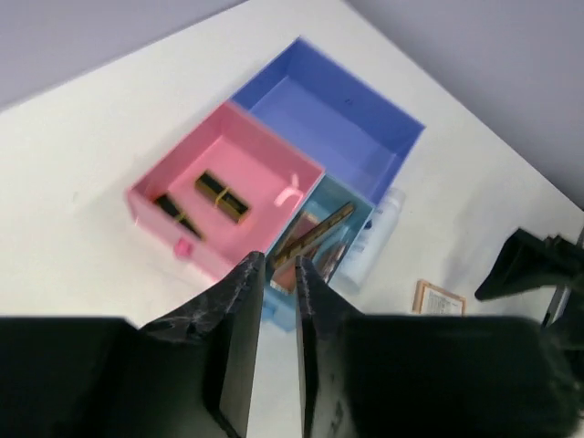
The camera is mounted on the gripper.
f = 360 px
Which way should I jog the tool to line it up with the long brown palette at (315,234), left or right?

That's right.

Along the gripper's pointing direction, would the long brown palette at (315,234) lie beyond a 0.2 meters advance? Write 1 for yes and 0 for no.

0

